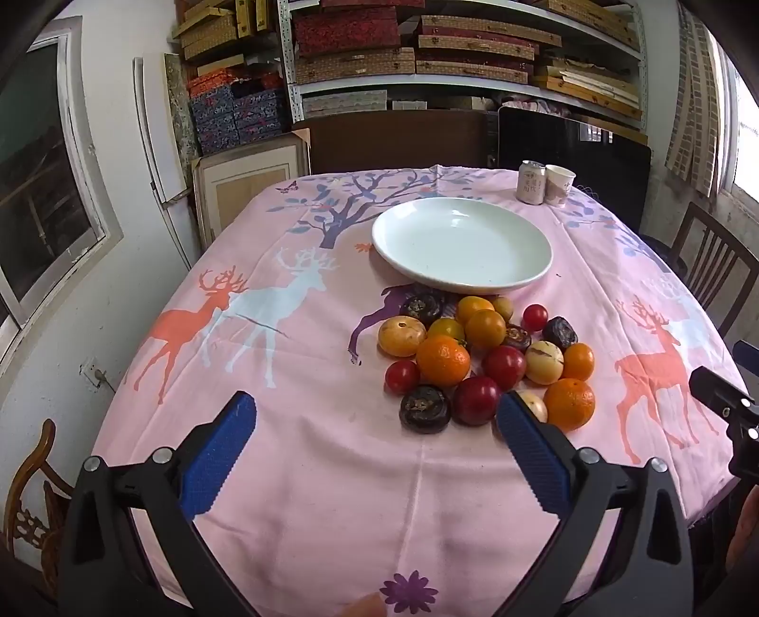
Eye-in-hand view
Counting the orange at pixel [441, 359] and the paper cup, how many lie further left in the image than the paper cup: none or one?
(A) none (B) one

(B) one

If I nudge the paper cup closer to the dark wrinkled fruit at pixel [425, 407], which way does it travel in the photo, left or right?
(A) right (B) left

(B) left

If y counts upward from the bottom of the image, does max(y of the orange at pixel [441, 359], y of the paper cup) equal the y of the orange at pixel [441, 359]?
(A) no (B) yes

(A) no

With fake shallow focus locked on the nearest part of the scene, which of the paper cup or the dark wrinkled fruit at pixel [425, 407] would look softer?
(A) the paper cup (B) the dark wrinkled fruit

(A) the paper cup

